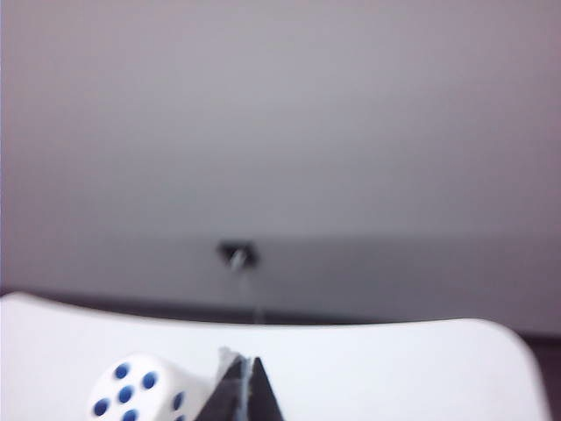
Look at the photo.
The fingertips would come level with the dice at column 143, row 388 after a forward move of 16.3 centimetres.
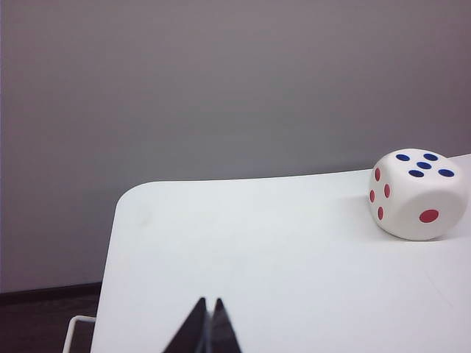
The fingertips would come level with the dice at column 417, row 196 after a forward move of 24.9 centimetres.
